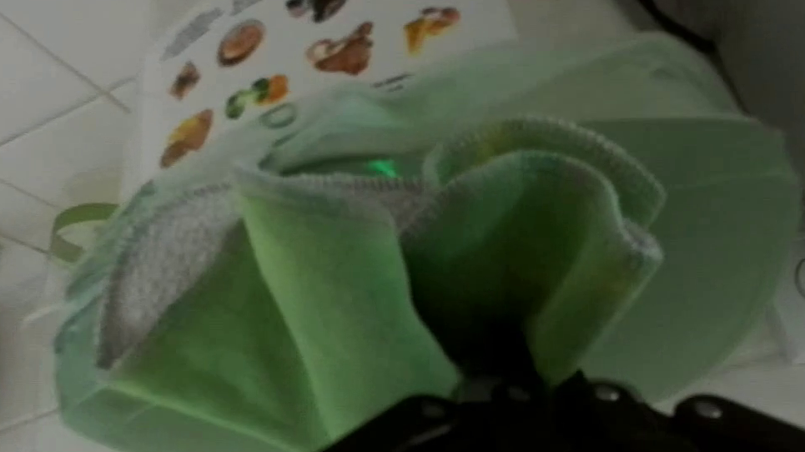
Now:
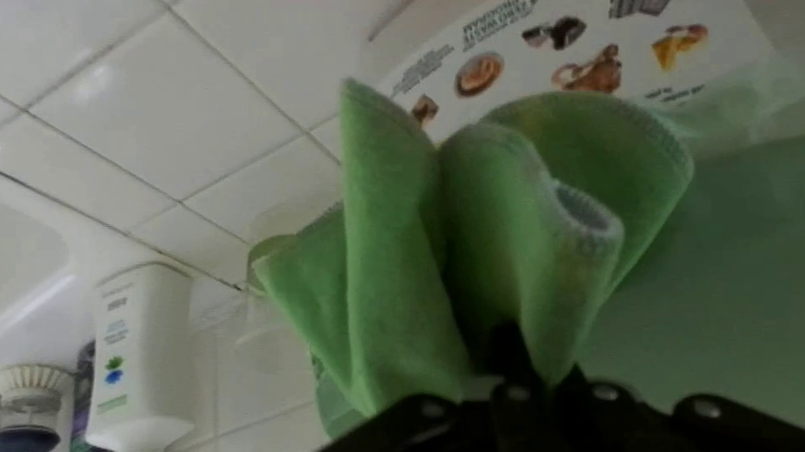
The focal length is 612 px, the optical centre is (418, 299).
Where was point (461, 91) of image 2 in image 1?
[222, 59]
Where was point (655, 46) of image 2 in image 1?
[407, 27]
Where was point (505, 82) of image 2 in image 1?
[262, 54]
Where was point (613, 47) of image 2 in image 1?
[368, 25]
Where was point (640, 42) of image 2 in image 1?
[394, 22]
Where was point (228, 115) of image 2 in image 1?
[3, 67]
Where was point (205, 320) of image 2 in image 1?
[26, 291]
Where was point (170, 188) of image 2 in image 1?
out of view
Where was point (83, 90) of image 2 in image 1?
out of view
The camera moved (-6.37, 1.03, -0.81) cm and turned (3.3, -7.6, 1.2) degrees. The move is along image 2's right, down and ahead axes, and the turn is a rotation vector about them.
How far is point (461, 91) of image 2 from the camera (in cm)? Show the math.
Match in image 1: (222, 59)
Lens distortion: small
With the camera's turn undone = (222, 59) rotated by (-3.3, 7.6, -1.2) degrees = (307, 109)
Shift in x = 307 - 461 = -154 px
Pixels from centre = 307 - 418 = -111 px
Depth = (focal length * move right - pixels from centre * move ahead) / shift = (612 * (-6.37) - (-111) * (-0.81)) / (-154) = (-3898.44 - 89.91) / (-154) = -3988.35 / (-154) = 25.9 cm
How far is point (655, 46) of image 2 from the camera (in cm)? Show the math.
Match in image 1: (407, 27)
Lens distortion: small
With the camera's turn undone = (407, 27) rotated by (-3.3, 7.6, -1.2) degrees = (483, 66)
Shift in x = 483 - 655 = -172 px
Pixels from centre = 483 - 418 = 65 px
Depth = (focal length * move right - pixels from centre * move ahead) / shift = (612 * (-6.37) - 65 * (-0.81)) / (-172) = (-3898.44 - (-52.65)) / (-172) = -3845.79 / (-172) = 22.4 cm
